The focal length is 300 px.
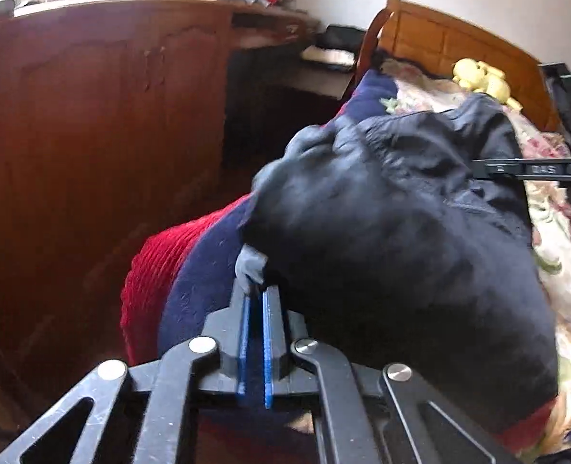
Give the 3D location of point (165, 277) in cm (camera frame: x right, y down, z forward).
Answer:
(-7.4, 2.9, 17.2)

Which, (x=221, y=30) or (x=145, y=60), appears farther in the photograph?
(x=221, y=30)

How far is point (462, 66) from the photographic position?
128.0cm

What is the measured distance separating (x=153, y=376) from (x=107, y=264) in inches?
29.15

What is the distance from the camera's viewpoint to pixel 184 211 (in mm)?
977

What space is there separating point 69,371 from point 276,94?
1227mm

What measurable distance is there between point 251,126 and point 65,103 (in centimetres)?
93.4

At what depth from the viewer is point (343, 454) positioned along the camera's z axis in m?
0.046

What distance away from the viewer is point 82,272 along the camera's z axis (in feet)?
1.923

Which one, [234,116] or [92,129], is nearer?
[92,129]

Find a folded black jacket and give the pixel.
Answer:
(400, 239)

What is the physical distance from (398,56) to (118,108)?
1675 mm

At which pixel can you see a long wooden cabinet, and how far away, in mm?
[50,124], 381 mm

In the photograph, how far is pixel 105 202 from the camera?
0.598 metres

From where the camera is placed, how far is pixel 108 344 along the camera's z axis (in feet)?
2.139

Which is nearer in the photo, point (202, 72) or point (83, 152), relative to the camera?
point (83, 152)

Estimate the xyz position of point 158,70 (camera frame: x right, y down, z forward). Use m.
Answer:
(-0.299, -0.386, 0.587)

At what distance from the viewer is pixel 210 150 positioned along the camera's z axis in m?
0.987

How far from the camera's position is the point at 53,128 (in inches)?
15.40

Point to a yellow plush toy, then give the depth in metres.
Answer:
(482, 78), 1.236 metres
